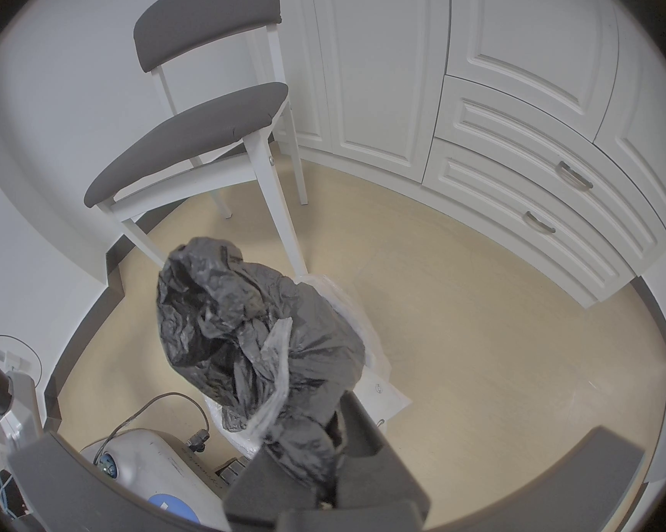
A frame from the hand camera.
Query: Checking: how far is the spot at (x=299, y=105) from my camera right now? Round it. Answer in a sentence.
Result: The camera is 0.70 m from the spot at (x=299, y=105).
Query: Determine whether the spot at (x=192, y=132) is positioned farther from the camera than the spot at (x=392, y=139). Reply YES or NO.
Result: NO
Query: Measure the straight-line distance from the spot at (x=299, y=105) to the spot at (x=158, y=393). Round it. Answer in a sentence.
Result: My estimate is 1.16 m.
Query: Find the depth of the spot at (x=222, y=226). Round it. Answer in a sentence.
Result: The depth is 0.73 m.
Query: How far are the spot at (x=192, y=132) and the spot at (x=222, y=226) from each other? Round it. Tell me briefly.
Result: Close to 0.60 m.
